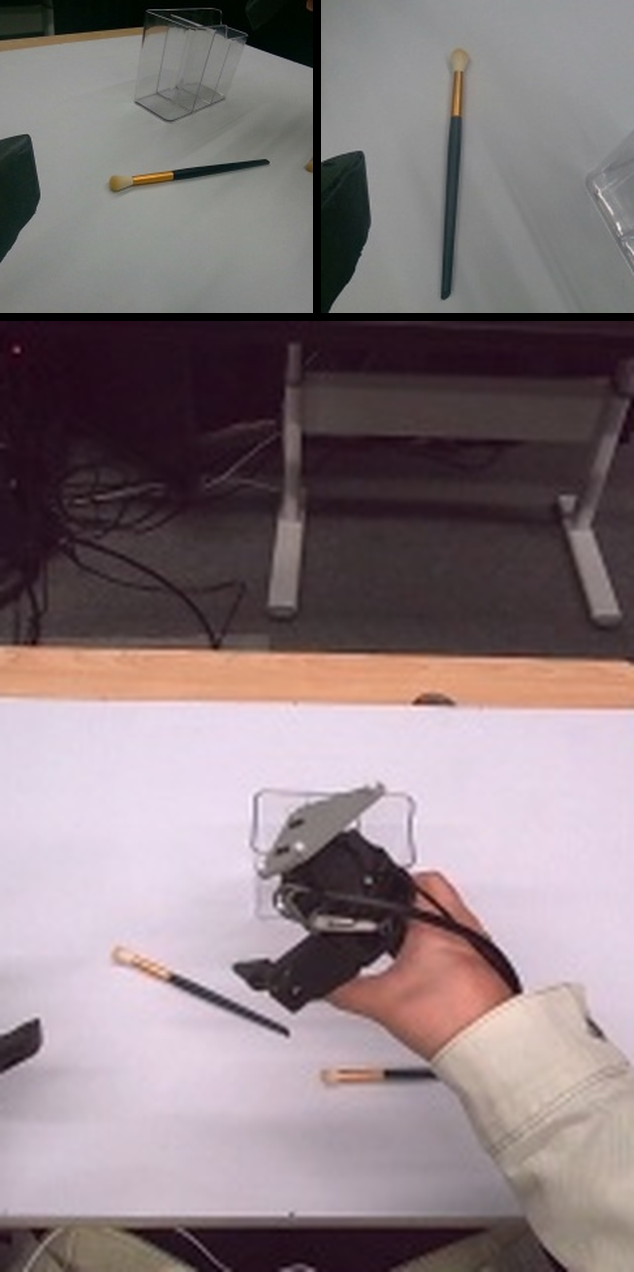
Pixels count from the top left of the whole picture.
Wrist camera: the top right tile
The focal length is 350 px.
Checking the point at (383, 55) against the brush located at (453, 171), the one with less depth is the brush located at (453, 171).
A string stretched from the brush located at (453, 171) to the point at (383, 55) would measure 103 millimeters.
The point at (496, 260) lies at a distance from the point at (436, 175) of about 62 millimeters.
